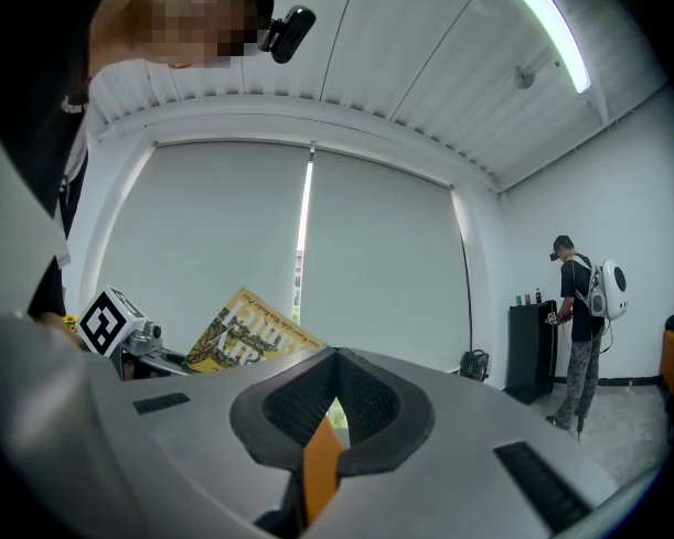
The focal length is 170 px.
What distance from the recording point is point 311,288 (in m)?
1.091

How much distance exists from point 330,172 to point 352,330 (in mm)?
1294

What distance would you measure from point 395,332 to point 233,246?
51.85 inches

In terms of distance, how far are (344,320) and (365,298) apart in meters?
0.217

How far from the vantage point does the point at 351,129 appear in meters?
1.258

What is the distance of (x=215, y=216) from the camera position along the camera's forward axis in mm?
1034

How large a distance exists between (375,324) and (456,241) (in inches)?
50.52

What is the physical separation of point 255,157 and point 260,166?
14.0 centimetres

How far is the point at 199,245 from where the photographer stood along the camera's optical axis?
0.966 m

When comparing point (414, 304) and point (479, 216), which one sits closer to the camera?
point (414, 304)

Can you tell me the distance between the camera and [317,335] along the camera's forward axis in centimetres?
103.1

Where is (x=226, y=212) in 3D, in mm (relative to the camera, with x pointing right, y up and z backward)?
(-811, 421, -1063)

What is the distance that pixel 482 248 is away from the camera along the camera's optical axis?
1381 millimetres

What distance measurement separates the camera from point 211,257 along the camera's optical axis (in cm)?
97.8

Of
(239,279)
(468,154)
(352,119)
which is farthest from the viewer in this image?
(468,154)

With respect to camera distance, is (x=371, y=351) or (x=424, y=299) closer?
(x=371, y=351)

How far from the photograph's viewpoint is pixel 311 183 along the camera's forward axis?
1.266 meters

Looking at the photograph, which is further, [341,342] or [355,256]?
[355,256]

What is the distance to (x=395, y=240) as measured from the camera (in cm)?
134.1

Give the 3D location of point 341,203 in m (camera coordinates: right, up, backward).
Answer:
(0.035, 0.533, -1.290)

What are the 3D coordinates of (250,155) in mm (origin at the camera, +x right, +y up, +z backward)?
(-755, 995, -1201)

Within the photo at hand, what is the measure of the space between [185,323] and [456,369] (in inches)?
87.82

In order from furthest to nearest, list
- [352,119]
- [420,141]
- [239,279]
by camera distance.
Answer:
[420,141]
[352,119]
[239,279]
